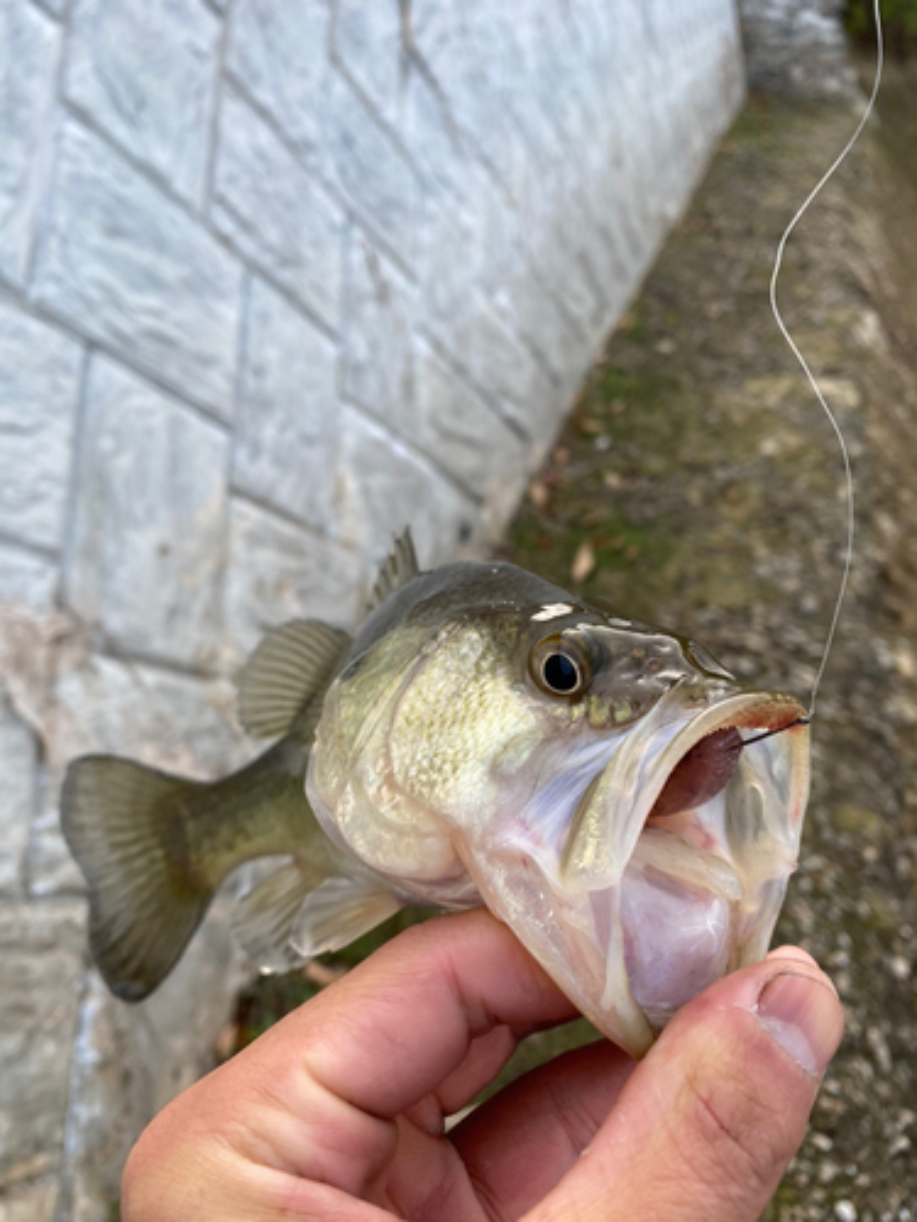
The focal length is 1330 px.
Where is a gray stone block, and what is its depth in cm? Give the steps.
Position in the image: (147, 519)
Edge pixels: (133, 375), (160, 656)
Size in the image = √((160 - 133)² + (656 - 375)²) = 282 px
Actual size ≈ 28.0 cm
Distance from the camera = focal length × actual size / size in the image = 1330 × 28.0 / 282 = 132.1 cm
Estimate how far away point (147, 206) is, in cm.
130.9
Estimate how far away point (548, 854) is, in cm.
66.2
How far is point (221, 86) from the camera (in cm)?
141.6
